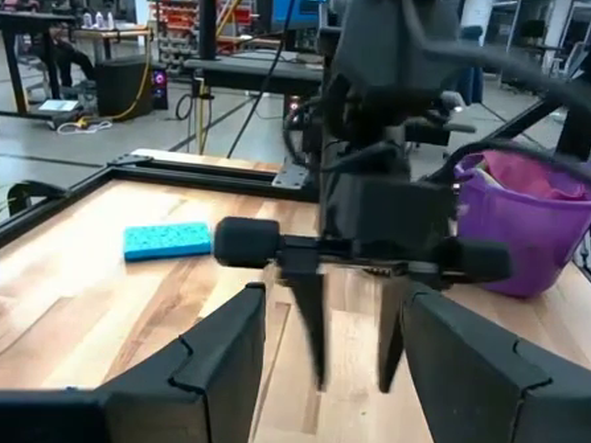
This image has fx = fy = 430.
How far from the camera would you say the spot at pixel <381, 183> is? Around 21.5 centimeters.
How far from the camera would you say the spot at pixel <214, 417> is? Around 6.2 centimeters.
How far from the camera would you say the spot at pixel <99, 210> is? Around 62.4 centimeters.
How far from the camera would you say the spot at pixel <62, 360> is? Around 36.1 centimeters.
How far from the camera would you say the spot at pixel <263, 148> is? Around 353.5 centimeters.
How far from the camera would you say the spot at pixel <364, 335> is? Around 41.7 centimeters.
